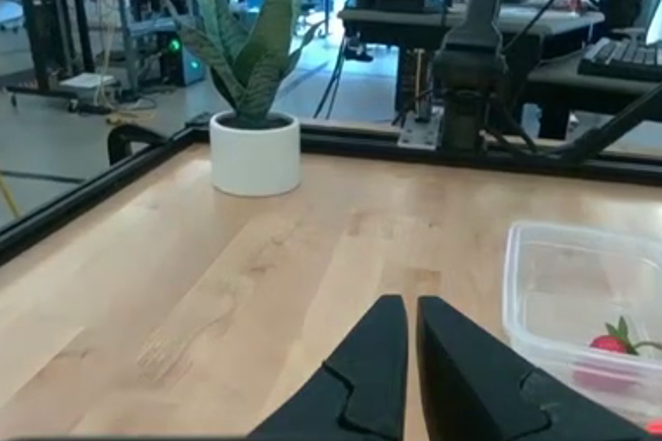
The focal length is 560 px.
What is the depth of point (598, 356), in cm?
29.6
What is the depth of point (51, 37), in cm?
374.2
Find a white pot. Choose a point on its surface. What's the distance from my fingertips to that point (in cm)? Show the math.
Where the fingertips would meet: at (416, 326), depth: about 11.0 cm
White pot: at (258, 155), depth: about 58.0 cm
Forward = object depth - fingertip depth = 58.0 - 11.0 = 47.0 cm
Right of the fingertips: about -11.9 cm
Down from the fingertips: about -9.3 cm
Straight-line distance = sqrt(forward^2 + right^2 + down^2) = sqrt(47.0^2 + (-11.9)^2 + (-9.3)^2) = 49.4 cm
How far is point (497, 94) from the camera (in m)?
0.693
